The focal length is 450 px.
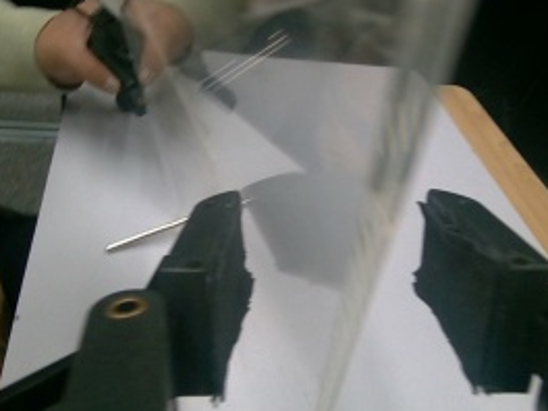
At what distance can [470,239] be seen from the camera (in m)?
0.078

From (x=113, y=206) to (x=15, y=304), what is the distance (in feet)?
0.385

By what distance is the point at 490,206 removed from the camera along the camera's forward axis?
0.504 metres

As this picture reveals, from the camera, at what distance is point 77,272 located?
35.8 centimetres

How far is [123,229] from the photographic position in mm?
394

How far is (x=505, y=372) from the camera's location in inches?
2.92

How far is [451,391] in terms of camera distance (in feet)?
1.139

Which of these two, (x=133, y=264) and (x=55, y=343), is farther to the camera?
(x=133, y=264)

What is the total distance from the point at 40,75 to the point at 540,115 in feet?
5.435

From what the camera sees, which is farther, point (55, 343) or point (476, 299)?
point (55, 343)

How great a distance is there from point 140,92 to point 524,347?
0.400 meters

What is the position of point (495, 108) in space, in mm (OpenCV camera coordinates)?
(844, -368, 1673)

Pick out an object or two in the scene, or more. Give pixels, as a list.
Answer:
- transparent sheet (364,206)

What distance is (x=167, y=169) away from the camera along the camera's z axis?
0.452 meters

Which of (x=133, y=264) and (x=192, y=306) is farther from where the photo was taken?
(x=133, y=264)

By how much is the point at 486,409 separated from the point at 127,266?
304 mm

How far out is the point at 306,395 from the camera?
0.328 m

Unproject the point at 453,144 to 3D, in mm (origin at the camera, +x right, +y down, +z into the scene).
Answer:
(235, -80, 577)
